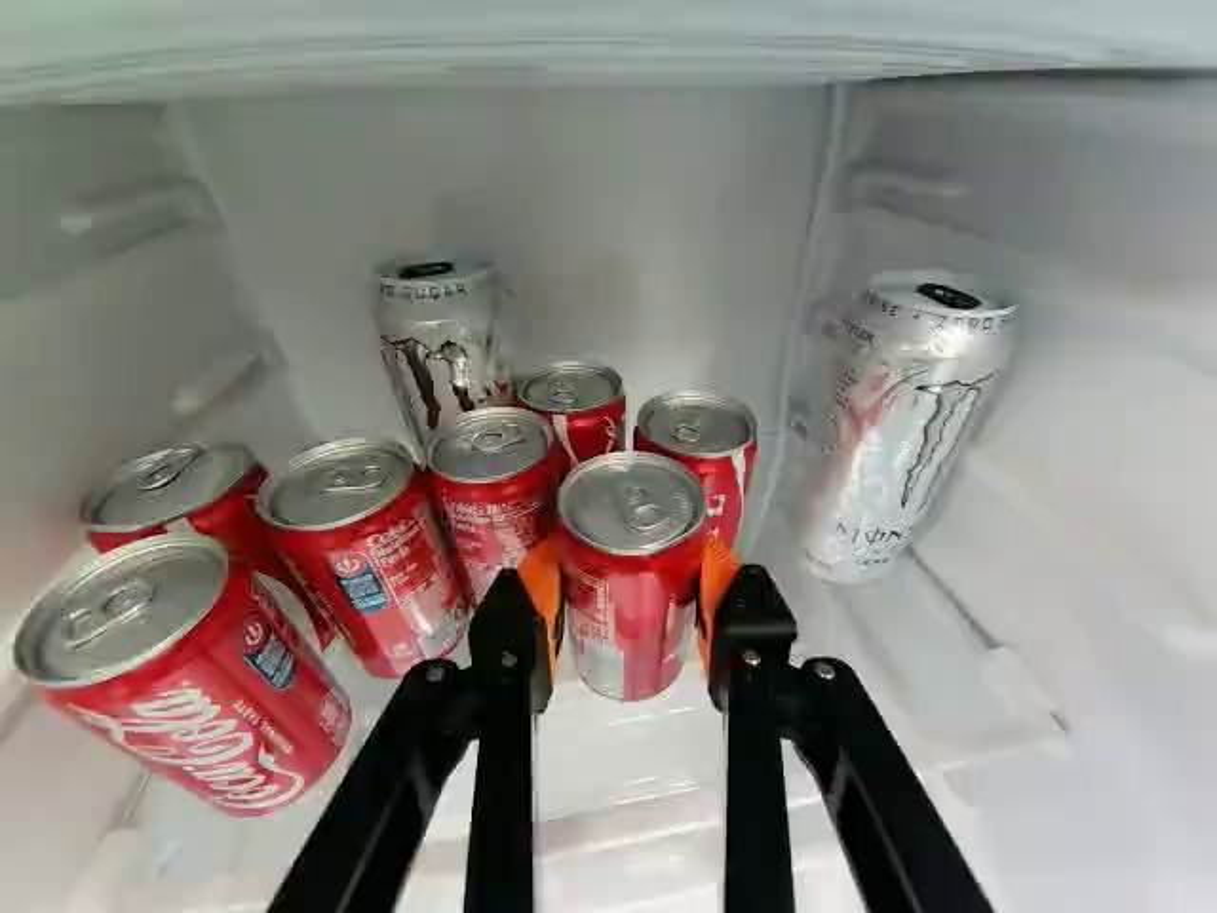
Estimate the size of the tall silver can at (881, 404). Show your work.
Physical size ≈ 14.7 cm
Endpoints: (802, 545), (955, 274)
Size in pixels = √((955 - 802)² + (545 - 274)²) = 311 px
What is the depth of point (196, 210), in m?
0.24
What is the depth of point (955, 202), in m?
0.21
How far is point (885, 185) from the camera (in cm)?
25.7
